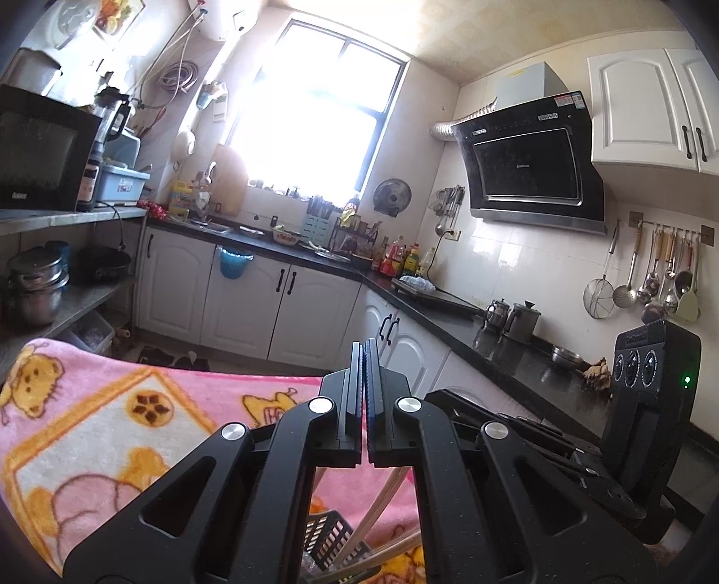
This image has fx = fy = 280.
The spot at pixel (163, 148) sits 1204 mm from the camera.
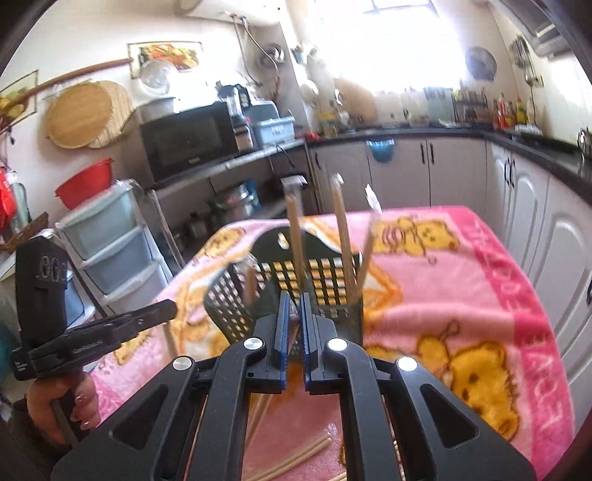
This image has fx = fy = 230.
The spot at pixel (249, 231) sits 705 mm from the camera.
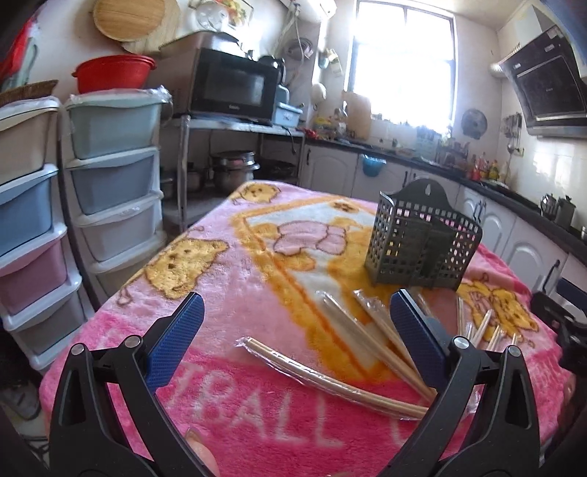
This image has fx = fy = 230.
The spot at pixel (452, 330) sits 226 mm from the camera.
